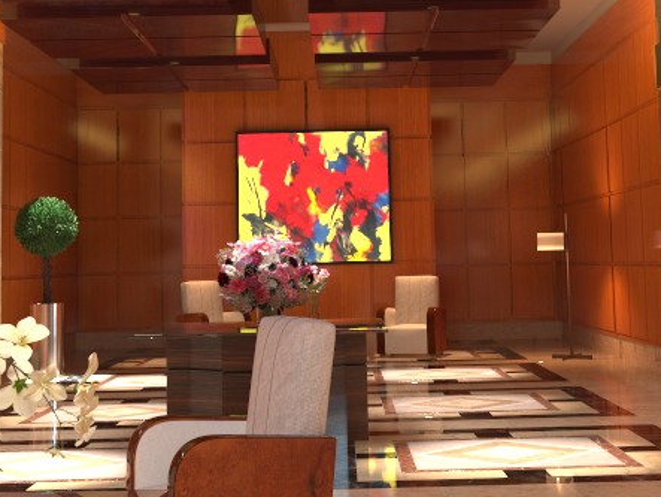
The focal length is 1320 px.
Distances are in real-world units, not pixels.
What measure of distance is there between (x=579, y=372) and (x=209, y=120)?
6162mm

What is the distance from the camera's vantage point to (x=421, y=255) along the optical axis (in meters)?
17.0

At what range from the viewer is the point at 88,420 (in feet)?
10.8

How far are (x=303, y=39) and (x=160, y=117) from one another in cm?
317

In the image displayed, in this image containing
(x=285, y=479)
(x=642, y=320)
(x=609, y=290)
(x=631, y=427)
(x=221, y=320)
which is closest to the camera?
(x=285, y=479)

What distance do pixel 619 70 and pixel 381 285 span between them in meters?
4.40

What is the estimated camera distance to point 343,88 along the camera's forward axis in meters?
16.2

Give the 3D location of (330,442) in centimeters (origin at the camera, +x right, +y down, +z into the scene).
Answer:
(0, 65, 459)

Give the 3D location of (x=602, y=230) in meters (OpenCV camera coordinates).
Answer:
(3.24, -0.22, 15.75)

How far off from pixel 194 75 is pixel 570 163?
18.5 ft

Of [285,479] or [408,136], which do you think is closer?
[285,479]

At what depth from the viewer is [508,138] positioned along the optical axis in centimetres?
1923

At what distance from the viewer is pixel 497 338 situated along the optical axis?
19.2m

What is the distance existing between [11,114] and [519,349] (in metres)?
6.92

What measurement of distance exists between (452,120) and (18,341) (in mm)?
16388

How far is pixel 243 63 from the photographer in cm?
1406

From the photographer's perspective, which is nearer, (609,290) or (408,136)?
(609,290)

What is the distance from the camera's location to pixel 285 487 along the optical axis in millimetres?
4531

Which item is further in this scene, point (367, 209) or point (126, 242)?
point (126, 242)

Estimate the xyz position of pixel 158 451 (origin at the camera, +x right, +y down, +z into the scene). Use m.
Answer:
(-0.63, 0.74, 5.00)

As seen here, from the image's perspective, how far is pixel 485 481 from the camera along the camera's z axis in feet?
23.3

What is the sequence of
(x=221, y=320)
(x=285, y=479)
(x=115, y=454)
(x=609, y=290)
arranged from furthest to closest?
(x=221, y=320) → (x=609, y=290) → (x=115, y=454) → (x=285, y=479)

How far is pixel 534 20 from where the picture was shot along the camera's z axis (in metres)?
11.7
